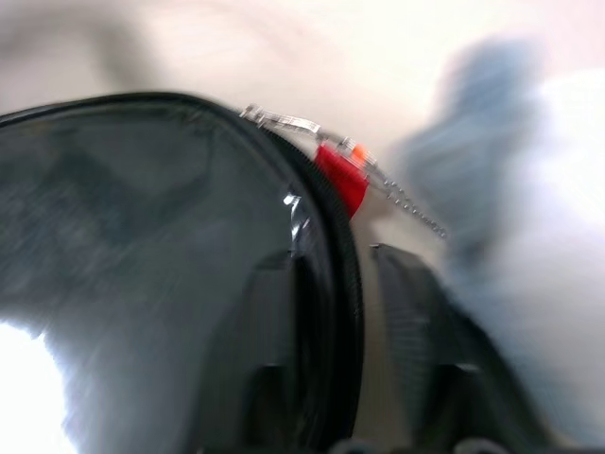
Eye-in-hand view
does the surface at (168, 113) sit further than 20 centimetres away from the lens Nope.
